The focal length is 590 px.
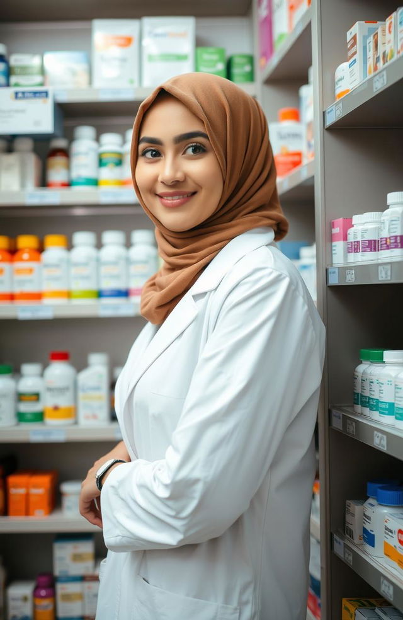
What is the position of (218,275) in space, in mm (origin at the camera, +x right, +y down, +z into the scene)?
(33, -67, 1129)

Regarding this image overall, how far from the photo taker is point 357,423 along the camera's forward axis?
1.29 metres

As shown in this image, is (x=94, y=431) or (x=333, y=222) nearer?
(x=333, y=222)

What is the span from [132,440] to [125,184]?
1.42 m

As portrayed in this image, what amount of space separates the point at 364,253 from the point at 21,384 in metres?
1.62

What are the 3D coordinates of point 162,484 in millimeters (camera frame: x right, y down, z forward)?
(-66, 299, 1003)

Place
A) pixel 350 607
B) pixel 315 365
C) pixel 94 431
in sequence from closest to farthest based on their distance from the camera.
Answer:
pixel 315 365 → pixel 350 607 → pixel 94 431

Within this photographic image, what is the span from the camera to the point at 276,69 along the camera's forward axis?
88.7 inches

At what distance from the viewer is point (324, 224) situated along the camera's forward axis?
1.46m

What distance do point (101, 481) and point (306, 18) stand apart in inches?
53.0

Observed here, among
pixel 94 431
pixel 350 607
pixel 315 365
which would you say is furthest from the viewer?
pixel 94 431

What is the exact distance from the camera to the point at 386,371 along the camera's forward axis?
1.24 metres

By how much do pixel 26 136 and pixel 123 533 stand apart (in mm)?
1909

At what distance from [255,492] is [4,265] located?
5.42ft

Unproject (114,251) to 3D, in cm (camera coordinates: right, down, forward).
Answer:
(-35, -23, 236)

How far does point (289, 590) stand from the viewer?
3.78 ft

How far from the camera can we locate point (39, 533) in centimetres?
267

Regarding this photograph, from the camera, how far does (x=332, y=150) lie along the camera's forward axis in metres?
1.47

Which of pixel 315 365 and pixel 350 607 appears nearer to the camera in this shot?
pixel 315 365

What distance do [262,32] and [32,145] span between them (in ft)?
3.47

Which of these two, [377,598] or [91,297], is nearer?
[377,598]

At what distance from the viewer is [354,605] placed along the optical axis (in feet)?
4.61

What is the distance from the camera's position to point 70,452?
2711 millimetres
